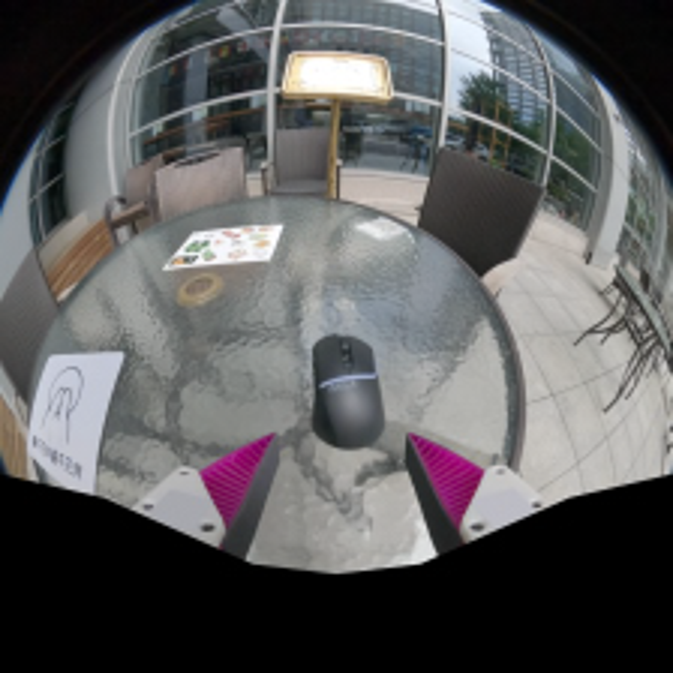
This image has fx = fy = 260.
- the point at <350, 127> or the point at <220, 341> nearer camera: the point at <220, 341>
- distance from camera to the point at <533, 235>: 2.93 meters
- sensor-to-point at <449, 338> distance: 0.31 meters
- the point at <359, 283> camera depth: 0.37 meters
